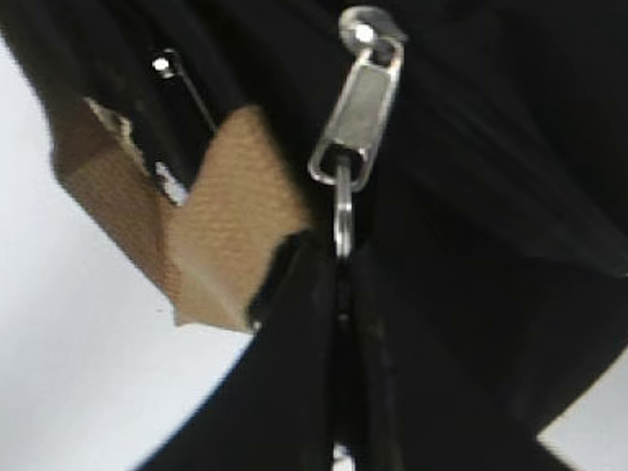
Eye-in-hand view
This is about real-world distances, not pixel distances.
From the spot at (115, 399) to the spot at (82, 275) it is 5.8 cm.
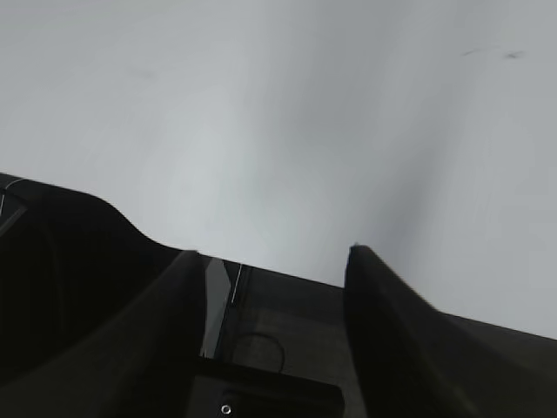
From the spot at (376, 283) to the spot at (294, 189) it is 20.6 cm.
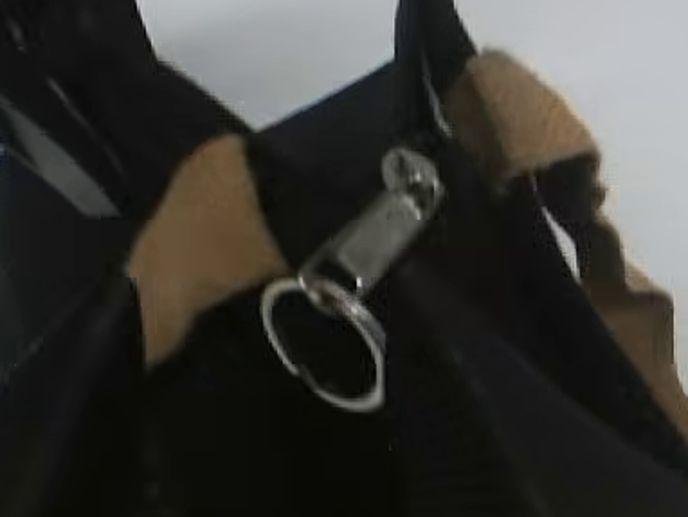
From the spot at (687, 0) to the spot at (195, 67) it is 20.3 cm.
